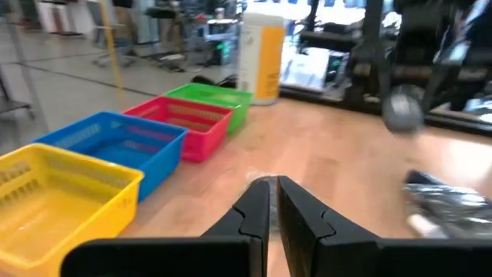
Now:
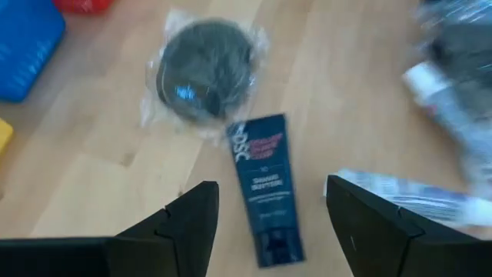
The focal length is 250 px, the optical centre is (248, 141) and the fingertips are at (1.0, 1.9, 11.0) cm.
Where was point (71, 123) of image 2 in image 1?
[173, 223]
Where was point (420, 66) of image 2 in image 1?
[417, 215]
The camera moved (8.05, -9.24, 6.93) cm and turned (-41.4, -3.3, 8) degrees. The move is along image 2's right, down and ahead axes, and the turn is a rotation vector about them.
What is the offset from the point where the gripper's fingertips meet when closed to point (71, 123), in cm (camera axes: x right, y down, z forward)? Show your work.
Match in image 1: (173, 223)
Lens distortion: small
With the camera's turn undone = (173, 223) rotated by (41.4, 3.3, -8) degrees = (187, 44)
Parallax in x = 187 − 71 = 116 px
Pixels from centre = 187 − 248 = -61 px
Depth = (focal length × move right − pixels from centre × move ahead) / parallax = (250 × 8.05 − (-61) × 6.93) / 116 = (2012.5 − (-422.73)) / 116 = 2435.23 / 116 = 21.0 cm
Right of the camera ≈ -15.1 cm
Down from the camera ≈ -1.6 cm
Offset = (right, down, depth) − fingertips = (-15.1, -1.6, 21.0) − (1.0, 1.9, 11.0) = (-16.1, -3.5, 10.0) cm
Between the fingers? no
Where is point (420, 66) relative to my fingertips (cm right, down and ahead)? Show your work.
Match in image 1: (417, 215)
Lens distortion: small
With the camera's turn undone = (417, 215) rotated by (41.4, 3.3, -8) degrees = (453, -6)
Parallax in y = -6 − 66 = -72 px
Pixels from centre = -6 − 141 = -147 px
Depth = (focal length × move down − pixels from centre × move ahead) / parallax = (250 × (-9.24) − (-147) × 6.93) / (-72) = (-2310 − (-1018.71)) / (-72) = -1291.29 / (-72) = 17.9 cm
Right of the camera ≈ 12.5 cm
Down from the camera ≈ -5.5 cm
Offset = (right, down, depth) − fingertips = (12.5, -5.5, 17.9) − (1.0, 1.9, 11.0) = (11.5, -7.4, 6.9) cm
Between the fingers? no
